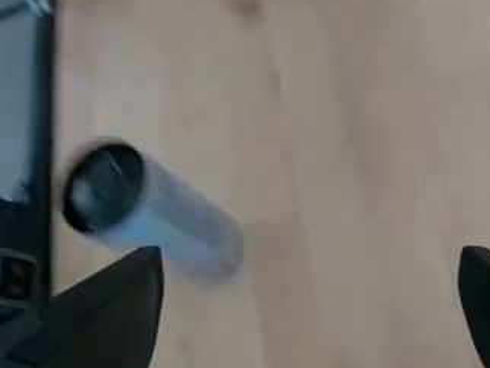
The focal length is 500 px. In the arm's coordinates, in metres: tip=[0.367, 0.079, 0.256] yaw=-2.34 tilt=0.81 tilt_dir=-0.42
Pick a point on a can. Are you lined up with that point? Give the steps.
Can: at (131, 206)
Where the gripper would land if it went straight down: (409, 359)
Gap right in the image ~ -0.119 m
Gap up in the image ~ 0.068 m
Image right, in the arm's axes = (cos(yaw), sin(yaw)) = (cos(-2.34), sin(-2.34)) = (-0.696, -0.718)
Image up, in the arm's axes = (-sin(yaw), cos(yaw)) = (0.718, -0.696)
Move = gap right * image right + gap up * image up = -0.119 * (-0.696, -0.718) + 0.068 * (0.718, -0.696) = (0.132, 0.038) m
New position = tip + move = (0.367, 0.079) + (0.132, 0.038) = (0.499, 0.117) m
Length of the move = sqrt(0.132**2 + 0.038**2) = 0.137 m
Lined up (within 0.02 m)? 0.137 >= 0.02, so no
